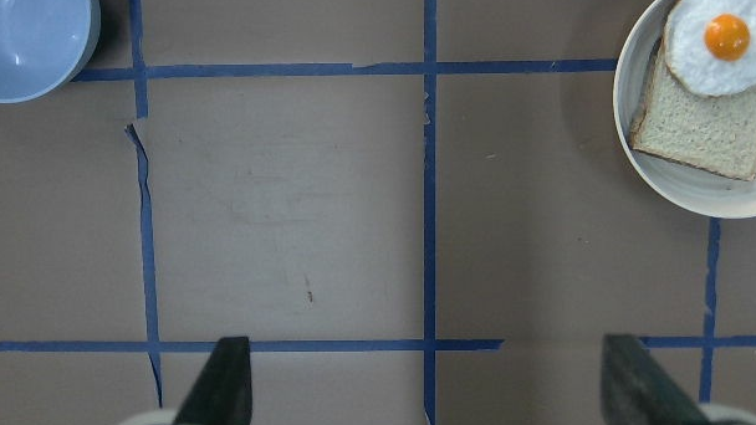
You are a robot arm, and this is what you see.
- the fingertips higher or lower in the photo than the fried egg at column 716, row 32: Lower
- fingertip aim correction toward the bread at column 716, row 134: Right by 254 millimetres, up by 31 millimetres
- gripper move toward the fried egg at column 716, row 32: Right by 243 millimetres, up by 110 millimetres, forward by 292 millimetres
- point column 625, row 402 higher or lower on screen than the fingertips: Lower
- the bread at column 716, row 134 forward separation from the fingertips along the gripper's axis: 303 millimetres
